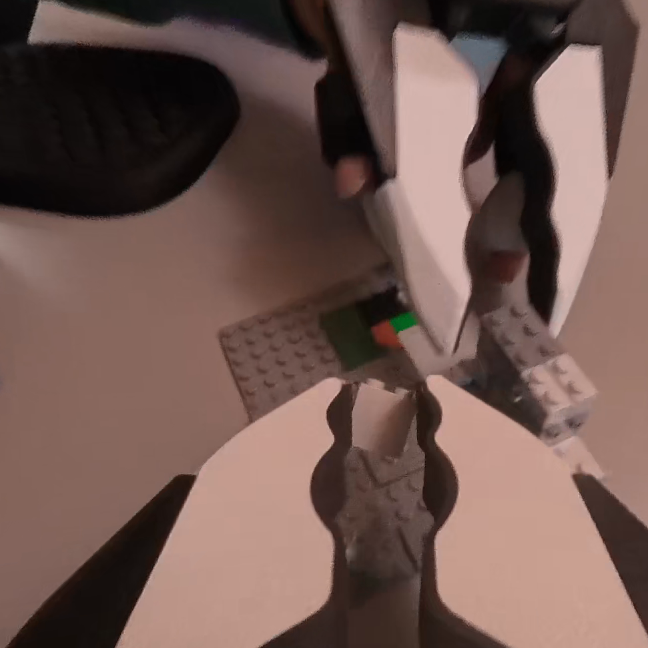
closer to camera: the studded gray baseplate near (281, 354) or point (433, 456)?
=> point (433, 456)
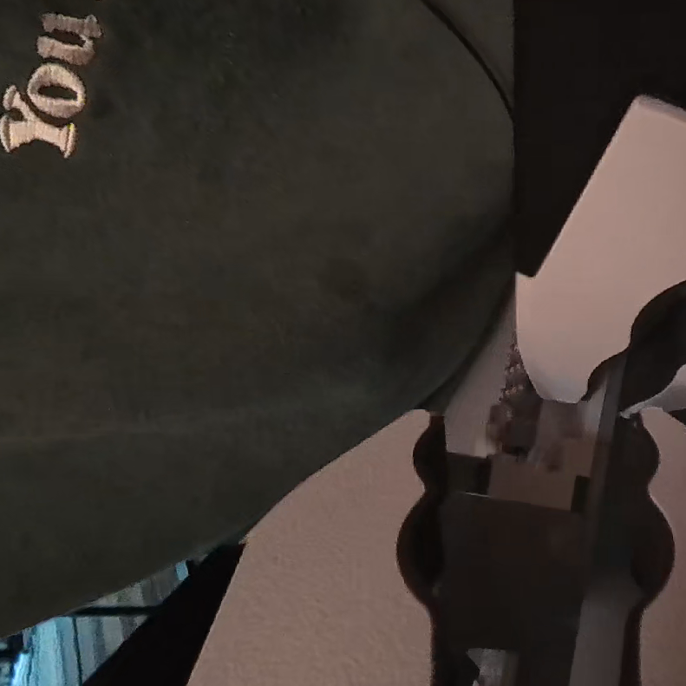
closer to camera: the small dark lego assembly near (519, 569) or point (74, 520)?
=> small dark lego assembly near (519, 569)
